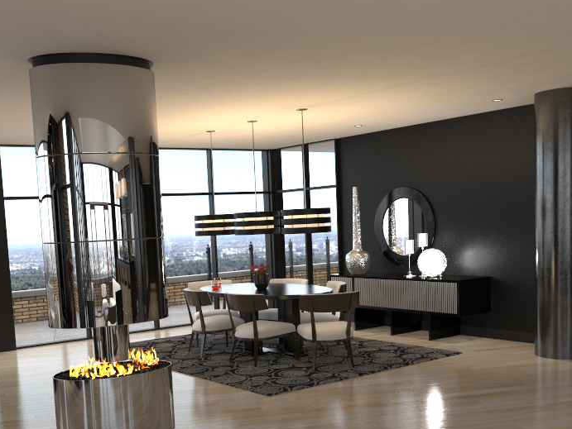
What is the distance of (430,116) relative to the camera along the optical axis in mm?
9226

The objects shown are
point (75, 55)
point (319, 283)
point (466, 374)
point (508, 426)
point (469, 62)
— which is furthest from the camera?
point (319, 283)

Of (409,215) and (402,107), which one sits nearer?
(402,107)

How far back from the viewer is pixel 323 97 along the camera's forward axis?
7.38m

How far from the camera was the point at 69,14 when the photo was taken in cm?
407

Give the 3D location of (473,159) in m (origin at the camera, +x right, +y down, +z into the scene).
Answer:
(2.28, -0.66, 9.26)

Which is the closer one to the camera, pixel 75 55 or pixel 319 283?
pixel 75 55

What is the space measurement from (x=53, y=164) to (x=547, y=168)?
16.6ft

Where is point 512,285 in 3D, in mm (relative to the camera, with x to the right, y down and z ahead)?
(2683, 855, 8835)

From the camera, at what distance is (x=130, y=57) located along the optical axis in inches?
202

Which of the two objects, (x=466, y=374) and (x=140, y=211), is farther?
(x=466, y=374)

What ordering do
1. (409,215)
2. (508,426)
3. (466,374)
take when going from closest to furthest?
(508,426)
(466,374)
(409,215)

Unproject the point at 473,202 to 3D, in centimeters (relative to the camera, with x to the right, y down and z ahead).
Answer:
(230, -13, 926)

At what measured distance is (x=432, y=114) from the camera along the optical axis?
29.8 ft

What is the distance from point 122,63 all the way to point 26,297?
5.63 m

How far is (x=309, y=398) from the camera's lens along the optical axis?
631cm

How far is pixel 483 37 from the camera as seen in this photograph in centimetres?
526

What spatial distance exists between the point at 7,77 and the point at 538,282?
5552mm

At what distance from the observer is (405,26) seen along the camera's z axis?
15.8ft

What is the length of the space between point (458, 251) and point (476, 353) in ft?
5.58

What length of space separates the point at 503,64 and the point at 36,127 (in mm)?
3745

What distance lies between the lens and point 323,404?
6068 mm

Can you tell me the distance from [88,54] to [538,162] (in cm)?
488
